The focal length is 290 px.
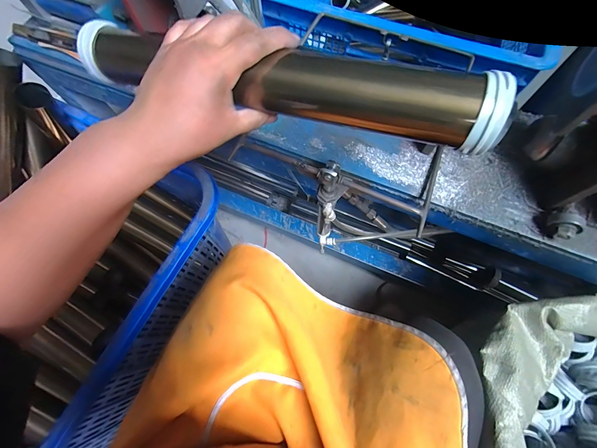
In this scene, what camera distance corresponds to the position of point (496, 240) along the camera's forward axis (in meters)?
0.40

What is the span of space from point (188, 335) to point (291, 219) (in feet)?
1.64

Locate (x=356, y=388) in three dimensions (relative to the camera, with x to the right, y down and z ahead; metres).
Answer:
(0.073, 0.207, 0.363)

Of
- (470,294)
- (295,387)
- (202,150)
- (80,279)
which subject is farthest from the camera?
(470,294)

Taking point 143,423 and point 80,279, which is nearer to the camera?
point 80,279

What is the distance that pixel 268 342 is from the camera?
37.1cm

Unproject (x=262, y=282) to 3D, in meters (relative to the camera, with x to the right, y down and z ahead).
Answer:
(-0.048, 0.077, 0.381)

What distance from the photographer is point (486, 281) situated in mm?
774

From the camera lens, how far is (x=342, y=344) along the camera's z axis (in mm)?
408

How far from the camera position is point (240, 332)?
1.216 ft

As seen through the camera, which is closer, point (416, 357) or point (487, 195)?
point (416, 357)

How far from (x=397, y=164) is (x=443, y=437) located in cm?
32.6

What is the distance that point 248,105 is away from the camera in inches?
10.74

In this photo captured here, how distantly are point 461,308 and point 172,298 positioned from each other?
0.69 m

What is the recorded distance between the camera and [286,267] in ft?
1.47

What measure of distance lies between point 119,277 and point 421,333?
0.63 m

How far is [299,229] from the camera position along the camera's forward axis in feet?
2.69

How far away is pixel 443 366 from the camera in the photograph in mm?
320

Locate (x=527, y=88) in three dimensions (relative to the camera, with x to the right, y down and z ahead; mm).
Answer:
(418, -247, 526)

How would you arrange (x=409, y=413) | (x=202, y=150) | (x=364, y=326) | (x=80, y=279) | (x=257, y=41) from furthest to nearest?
1. (x=364, y=326)
2. (x=409, y=413)
3. (x=80, y=279)
4. (x=202, y=150)
5. (x=257, y=41)

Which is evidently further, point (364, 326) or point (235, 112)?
point (364, 326)

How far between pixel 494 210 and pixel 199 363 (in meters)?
0.43

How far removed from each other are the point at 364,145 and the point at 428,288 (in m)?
0.51
